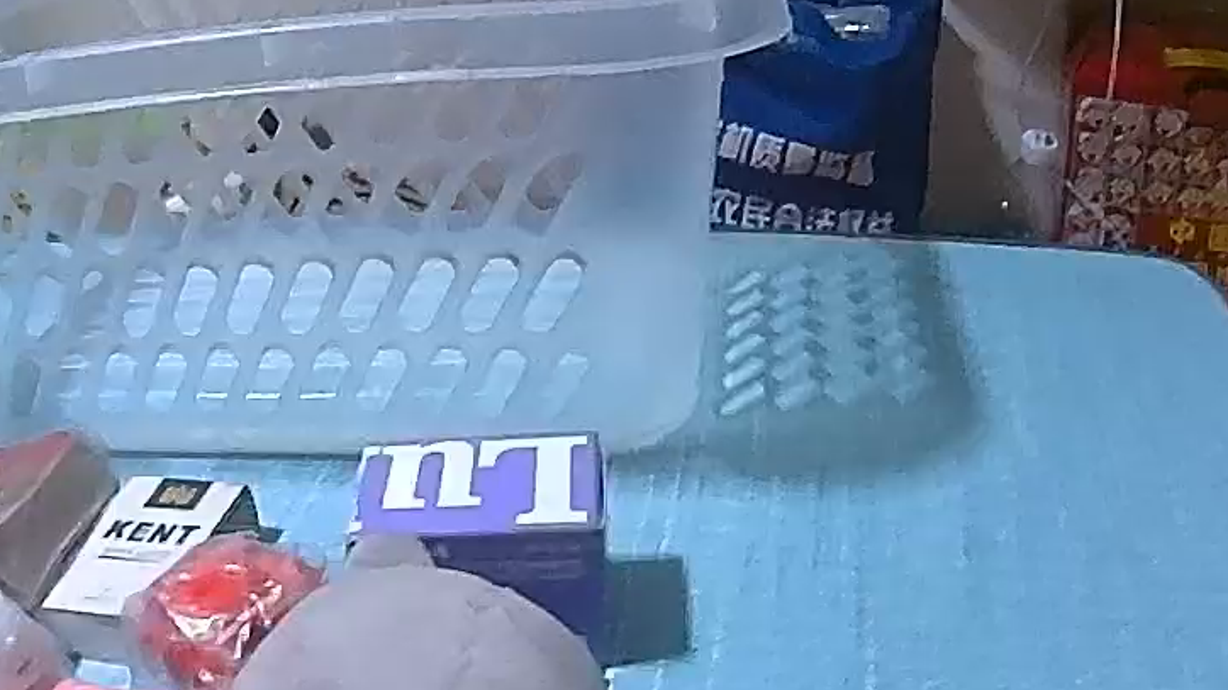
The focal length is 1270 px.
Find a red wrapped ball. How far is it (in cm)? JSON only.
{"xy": [221, 616], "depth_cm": 25.7}
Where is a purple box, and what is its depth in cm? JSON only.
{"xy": [480, 489], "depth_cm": 27.0}
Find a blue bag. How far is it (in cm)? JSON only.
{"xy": [828, 116], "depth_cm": 88.2}
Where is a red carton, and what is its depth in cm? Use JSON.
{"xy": [1210, 133], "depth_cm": 86.8}
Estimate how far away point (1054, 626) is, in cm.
27.1
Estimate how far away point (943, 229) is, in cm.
104.7
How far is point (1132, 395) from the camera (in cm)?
34.8
